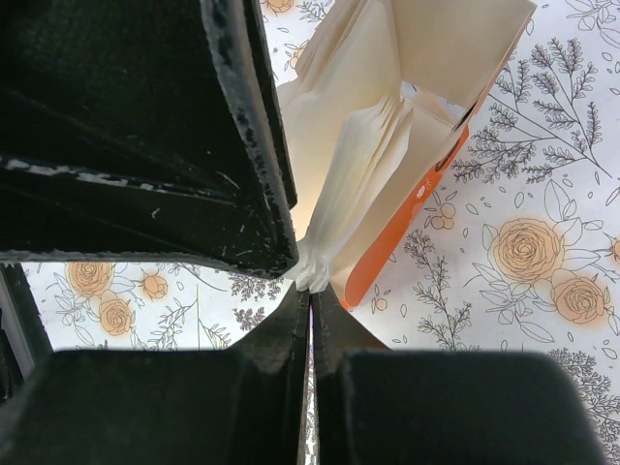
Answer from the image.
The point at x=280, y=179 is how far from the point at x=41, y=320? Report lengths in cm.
Approximately 30.8 centimetres.
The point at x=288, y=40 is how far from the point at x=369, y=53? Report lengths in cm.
Approximately 14.7 centimetres.
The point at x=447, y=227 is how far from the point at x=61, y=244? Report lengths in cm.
Approximately 21.1 centimetres.
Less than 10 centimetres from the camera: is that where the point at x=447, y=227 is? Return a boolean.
False
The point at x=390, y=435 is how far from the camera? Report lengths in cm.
Approximately 2.9 centimetres.
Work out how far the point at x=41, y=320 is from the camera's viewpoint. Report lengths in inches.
Approximately 11.5 inches.
